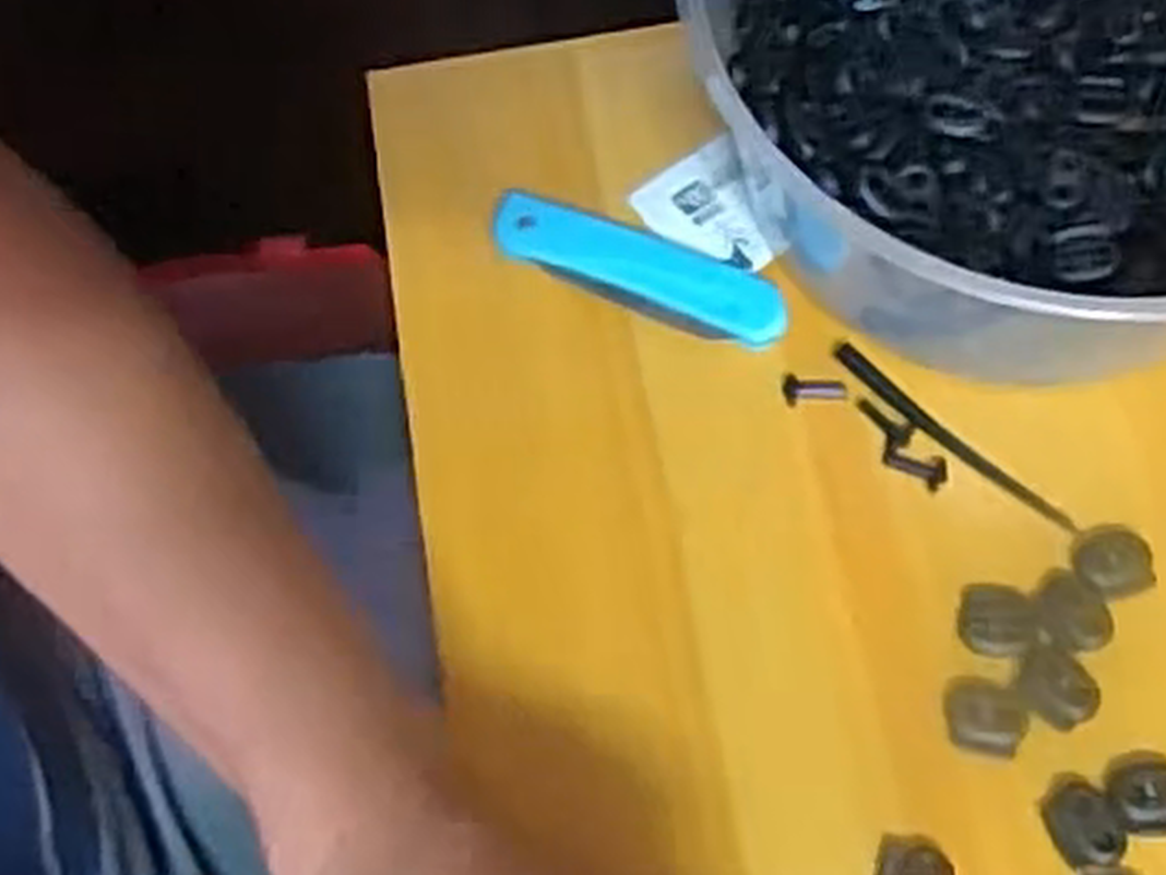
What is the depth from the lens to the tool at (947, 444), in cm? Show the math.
Edges: (834, 347), (1069, 533)
Actual size parallel to the image plane: about 9.2 cm
Size in the image = sqrt((1069 - 834)^2 + (533 - 347)^2) = 300 px
Focal length: about 1470 px
Distance from the camera = focal length * actual size / size in the image = 1470 * 9.2 / 300 = 45.1 cm
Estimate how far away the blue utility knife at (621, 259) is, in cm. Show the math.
Edges: (490, 215), (788, 328)
Actual size parallel to the image plane: about 10.4 cm
Size in the image = sqrt((788 - 490)^2 + (328 - 215)^2) = 319 px
Distance from the camera = focal length * actual size / size in the image = 1470 * 10.4 / 319 = 47.9 cm
